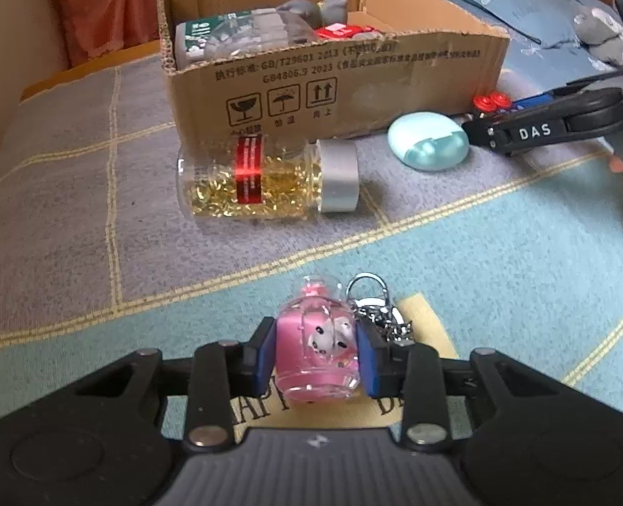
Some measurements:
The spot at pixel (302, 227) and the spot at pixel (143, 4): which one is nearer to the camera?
the spot at pixel (302, 227)

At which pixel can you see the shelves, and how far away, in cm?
not found

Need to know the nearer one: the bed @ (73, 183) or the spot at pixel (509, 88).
the bed @ (73, 183)

